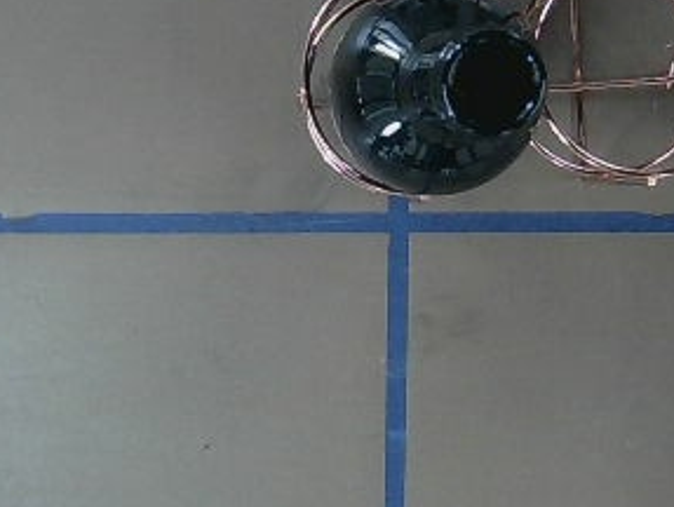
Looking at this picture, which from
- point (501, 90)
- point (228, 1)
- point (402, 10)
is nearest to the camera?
point (501, 90)

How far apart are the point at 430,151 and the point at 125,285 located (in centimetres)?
22.1

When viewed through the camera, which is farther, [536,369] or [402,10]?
[536,369]

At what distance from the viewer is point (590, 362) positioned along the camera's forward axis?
0.53 meters

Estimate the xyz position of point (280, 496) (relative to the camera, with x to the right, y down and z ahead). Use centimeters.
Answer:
(-2.8, 12.0, 52.9)

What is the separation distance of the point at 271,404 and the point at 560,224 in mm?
164

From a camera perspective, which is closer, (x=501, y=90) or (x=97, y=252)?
(x=501, y=90)

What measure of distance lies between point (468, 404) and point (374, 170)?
0.634ft

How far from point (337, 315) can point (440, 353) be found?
5.3cm

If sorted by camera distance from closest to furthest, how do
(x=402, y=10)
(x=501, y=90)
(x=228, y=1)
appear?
(x=501, y=90) < (x=402, y=10) < (x=228, y=1)

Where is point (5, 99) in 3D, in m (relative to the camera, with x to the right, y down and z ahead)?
(-0.157, -0.073, 0.515)

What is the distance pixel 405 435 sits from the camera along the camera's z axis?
1.731 ft

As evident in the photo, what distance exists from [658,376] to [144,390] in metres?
0.25

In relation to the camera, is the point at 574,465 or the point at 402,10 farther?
the point at 574,465

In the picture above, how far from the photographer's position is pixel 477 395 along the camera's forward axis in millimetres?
527

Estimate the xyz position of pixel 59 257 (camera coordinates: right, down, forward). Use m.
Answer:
(-0.133, 0.002, 0.520)

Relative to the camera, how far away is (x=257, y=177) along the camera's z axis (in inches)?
20.42

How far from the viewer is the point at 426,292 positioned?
0.52m

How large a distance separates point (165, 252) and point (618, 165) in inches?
8.68

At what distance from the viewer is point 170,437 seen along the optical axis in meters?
0.53

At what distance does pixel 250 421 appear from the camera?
526mm

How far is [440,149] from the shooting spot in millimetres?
348

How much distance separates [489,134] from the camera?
267 millimetres
